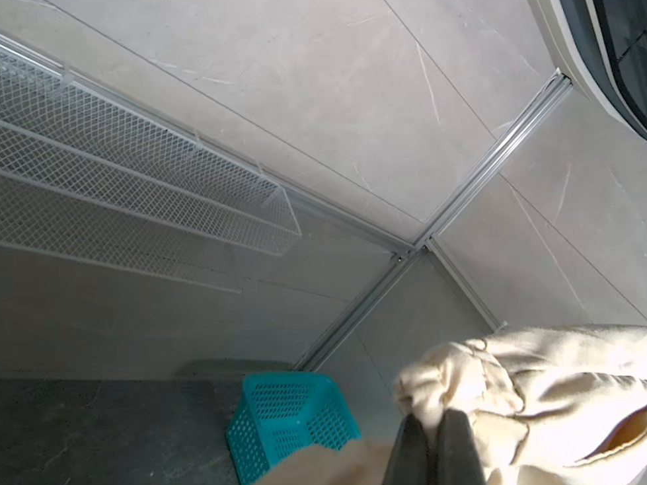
<question>What distance is pixel (471, 310) from the camera at?
(A) 158 inches (B) 37 inches (C) 76 inches</question>
<answer>B</answer>
<question>Estimate the camera's range to the teal basket at (287, 422).
(A) 20 inches (B) 39 inches (C) 77 inches</question>
<answer>B</answer>
<question>Who's closer to the camera, pixel (421, 269) or pixel (513, 240)?
(A) pixel (513, 240) (B) pixel (421, 269)</question>
<answer>A</answer>
<question>Estimate the camera's range to pixel (314, 256).
(A) 37 inches (B) 66 inches</question>
<answer>A</answer>
